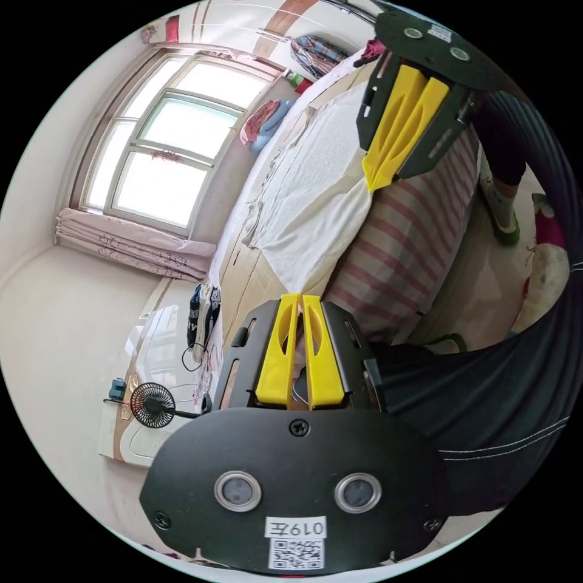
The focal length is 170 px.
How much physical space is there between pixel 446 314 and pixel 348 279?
0.775 metres

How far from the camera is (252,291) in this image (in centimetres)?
55.7

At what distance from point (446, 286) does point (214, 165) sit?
350.0cm

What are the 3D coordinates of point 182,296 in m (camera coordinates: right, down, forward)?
(-1.643, 0.006, 2.228)

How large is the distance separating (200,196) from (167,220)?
31.67 inches

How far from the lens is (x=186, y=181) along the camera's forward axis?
234.3 cm

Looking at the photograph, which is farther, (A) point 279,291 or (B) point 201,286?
(B) point 201,286

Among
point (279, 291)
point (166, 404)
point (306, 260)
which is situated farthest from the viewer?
point (166, 404)

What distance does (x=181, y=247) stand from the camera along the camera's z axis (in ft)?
7.901

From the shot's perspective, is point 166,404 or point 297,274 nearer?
point 297,274

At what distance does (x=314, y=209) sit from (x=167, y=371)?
161.4 centimetres

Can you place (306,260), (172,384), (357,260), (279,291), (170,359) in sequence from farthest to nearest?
(170,359), (172,384), (279,291), (306,260), (357,260)

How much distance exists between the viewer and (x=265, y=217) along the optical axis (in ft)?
2.157

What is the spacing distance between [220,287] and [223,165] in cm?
235.5

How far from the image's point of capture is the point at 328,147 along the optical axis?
14.77 inches

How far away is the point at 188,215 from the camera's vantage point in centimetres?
264.1

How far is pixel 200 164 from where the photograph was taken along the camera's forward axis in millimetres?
2282

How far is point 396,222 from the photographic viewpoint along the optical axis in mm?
259

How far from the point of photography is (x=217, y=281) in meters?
1.576

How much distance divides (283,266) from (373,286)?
0.211 m

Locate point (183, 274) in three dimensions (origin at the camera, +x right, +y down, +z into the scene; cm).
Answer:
(-191.0, -37.1, 259.6)

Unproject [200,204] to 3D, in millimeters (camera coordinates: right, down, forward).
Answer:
(-1575, -1548, 2398)
